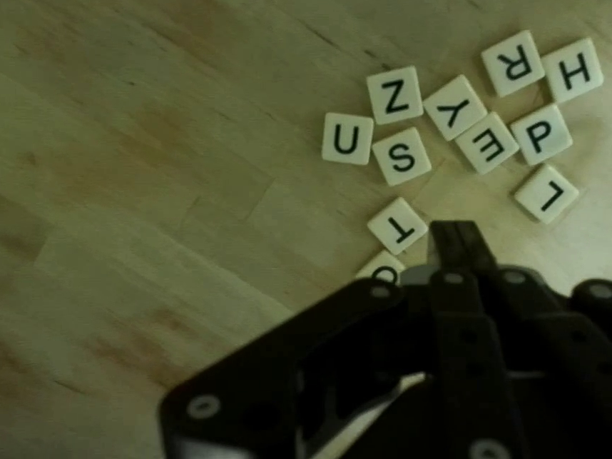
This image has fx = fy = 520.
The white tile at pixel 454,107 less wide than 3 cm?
Yes.
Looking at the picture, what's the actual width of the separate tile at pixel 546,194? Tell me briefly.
1.9 cm, roughly.
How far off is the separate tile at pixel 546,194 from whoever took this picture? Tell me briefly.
Roughly 21.0 cm from the viewpoint.
